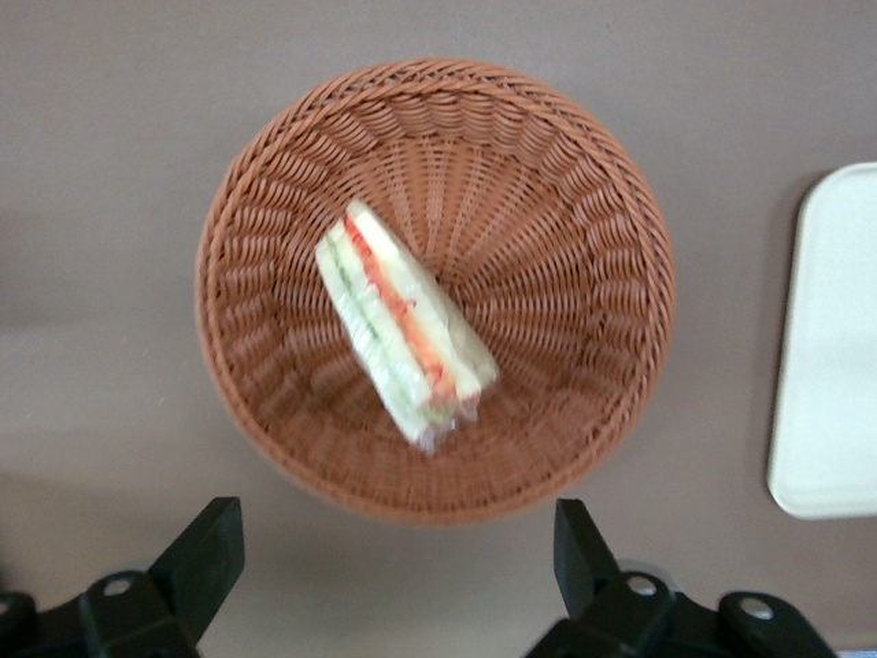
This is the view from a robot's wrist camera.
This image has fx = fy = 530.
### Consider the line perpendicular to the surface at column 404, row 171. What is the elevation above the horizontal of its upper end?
87 degrees

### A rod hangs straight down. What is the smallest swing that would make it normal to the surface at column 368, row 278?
44 degrees

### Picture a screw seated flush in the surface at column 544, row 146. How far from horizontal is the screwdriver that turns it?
26 degrees

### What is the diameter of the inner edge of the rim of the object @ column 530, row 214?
27.4 centimetres

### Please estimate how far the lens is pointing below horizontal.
74 degrees

